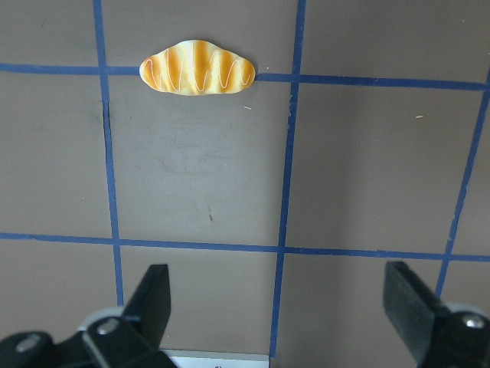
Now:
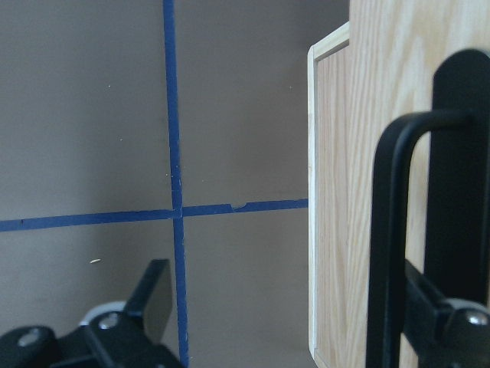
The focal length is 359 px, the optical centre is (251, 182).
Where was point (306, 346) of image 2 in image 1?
out of view
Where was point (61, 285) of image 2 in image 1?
[391, 132]
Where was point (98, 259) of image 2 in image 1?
[421, 116]
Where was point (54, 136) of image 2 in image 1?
[415, 14]
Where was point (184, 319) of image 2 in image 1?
[468, 173]
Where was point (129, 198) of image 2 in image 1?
[455, 71]
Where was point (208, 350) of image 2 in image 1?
[479, 200]
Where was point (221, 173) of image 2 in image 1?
out of view
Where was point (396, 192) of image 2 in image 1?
out of view
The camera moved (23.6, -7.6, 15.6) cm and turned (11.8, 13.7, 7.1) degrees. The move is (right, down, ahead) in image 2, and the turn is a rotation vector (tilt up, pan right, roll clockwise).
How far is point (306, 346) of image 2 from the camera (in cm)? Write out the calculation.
In image 1: out of view, so can't triangulate
Estimated depth ≈ 39.7 cm
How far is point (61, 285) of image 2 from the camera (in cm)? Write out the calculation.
In image 1: (391, 132)
Lens distortion: small
Without the rotation = (391, 132) rotated by (-11.8, -13.7, -7.1) degrees = (296, 197)
Disparity in x = 296 − 61 = 235 px
Pixels from centre = 296 − 251 = 45 px
Depth = (focal length × move right − pixels from centre × move ahead) ÷ disparity = (359 × 23.6 − 45 × 15.6) ÷ 235 = (8472.4 − 702) ÷ 235 = 7770.4 ÷ 235 = 33.1 cm
